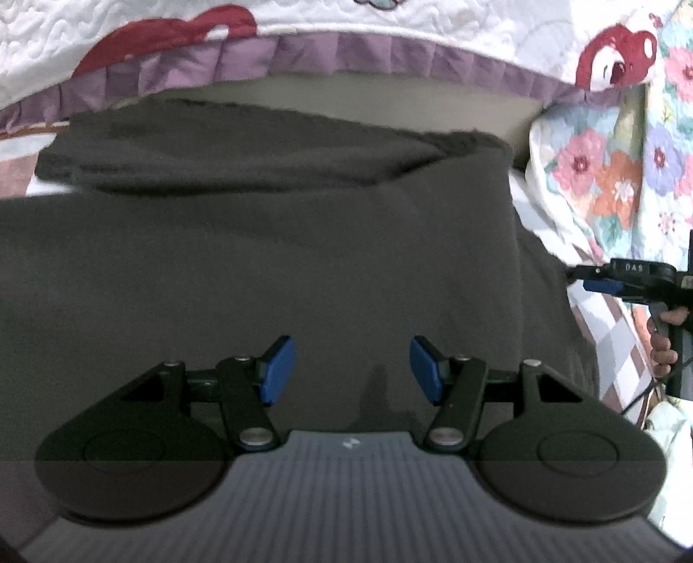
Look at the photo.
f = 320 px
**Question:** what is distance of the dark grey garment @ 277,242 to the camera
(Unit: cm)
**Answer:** 22cm

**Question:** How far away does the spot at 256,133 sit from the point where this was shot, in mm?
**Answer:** 274mm

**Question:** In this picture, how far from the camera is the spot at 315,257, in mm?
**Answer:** 221mm

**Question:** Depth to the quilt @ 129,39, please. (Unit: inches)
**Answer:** 7in

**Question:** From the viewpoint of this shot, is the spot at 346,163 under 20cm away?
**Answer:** no

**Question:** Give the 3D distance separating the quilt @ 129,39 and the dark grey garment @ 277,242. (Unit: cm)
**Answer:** 25cm

